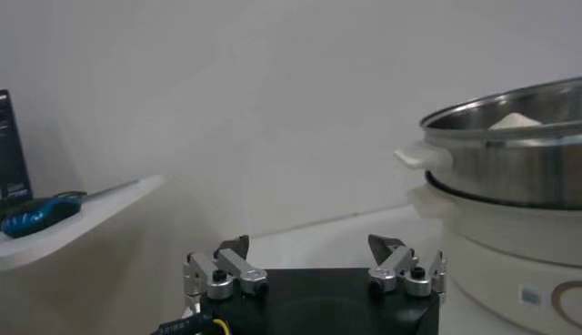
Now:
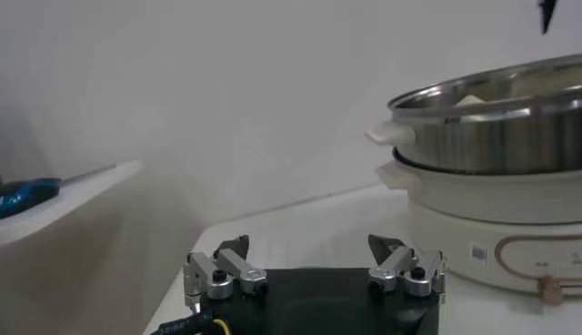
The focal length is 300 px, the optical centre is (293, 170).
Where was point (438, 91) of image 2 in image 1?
[477, 107]
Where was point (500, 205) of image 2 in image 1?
[558, 243]
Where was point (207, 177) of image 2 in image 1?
[229, 193]
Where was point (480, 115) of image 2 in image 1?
[529, 139]
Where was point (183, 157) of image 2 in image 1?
[205, 172]
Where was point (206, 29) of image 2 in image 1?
[231, 45]
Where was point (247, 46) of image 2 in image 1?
[271, 62]
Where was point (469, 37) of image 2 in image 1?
[509, 48]
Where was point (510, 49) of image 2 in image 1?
[557, 60]
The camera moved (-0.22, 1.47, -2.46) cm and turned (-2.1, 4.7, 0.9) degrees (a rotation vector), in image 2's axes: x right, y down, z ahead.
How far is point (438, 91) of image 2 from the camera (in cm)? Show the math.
In image 1: (477, 107)
Lens distortion: small
Without the rotation = (477, 107) rotated by (2.1, -4.7, -0.9) degrees = (445, 96)
Parallax in x = 445 - 438 = 7 px, too small to triangulate
Depth ≈ 48.9 cm
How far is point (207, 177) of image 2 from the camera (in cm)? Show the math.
In image 1: (229, 193)
Lens distortion: small
Without the rotation = (229, 193) rotated by (2.1, -4.7, -0.9) degrees = (203, 184)
Parallax in y = 184 - 177 = 7 px, too small to triangulate
Depth ≈ 73.0 cm
